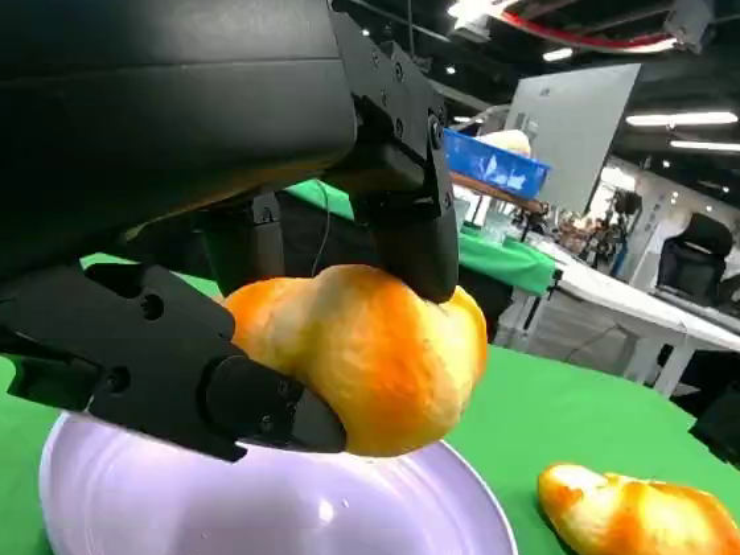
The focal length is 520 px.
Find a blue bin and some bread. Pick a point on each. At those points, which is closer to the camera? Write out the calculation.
Blue bin: at (508, 171), depth ≈ 98.8 cm
Bread: at (664, 539), depth ≈ 24.1 cm
Compare the depths: 24.1 < 98.8
Answer: bread
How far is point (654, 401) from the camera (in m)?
0.628
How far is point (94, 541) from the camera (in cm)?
17.8
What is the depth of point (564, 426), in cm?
45.1
